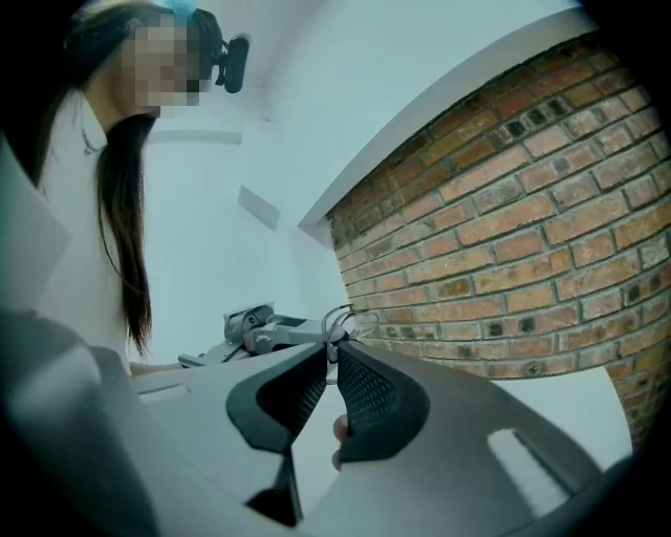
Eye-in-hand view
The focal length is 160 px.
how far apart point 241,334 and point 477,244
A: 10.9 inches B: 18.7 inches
B: 18.7 inches
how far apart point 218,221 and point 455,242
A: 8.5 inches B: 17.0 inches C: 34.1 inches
C: 34.1 inches
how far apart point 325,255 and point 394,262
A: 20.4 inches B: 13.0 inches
B: 13.0 inches
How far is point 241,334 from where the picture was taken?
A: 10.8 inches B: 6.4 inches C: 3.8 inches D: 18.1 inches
B: 6.4 inches
